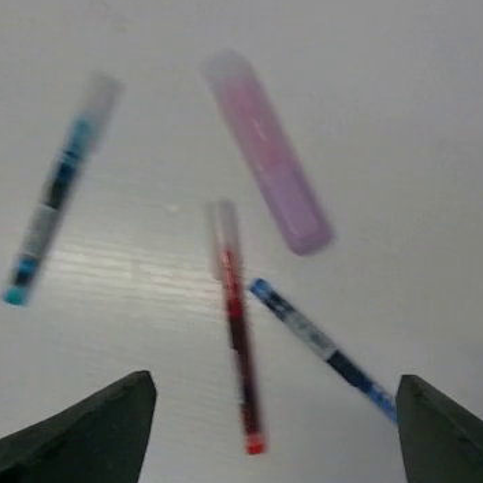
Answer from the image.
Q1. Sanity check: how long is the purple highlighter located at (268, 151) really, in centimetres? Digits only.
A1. 12.7

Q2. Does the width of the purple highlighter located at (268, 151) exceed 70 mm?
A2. No

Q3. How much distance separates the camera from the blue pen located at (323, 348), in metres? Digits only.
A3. 0.290

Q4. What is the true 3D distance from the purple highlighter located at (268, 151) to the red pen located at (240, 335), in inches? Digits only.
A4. 4.1

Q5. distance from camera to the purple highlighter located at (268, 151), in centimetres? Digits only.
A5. 29.9

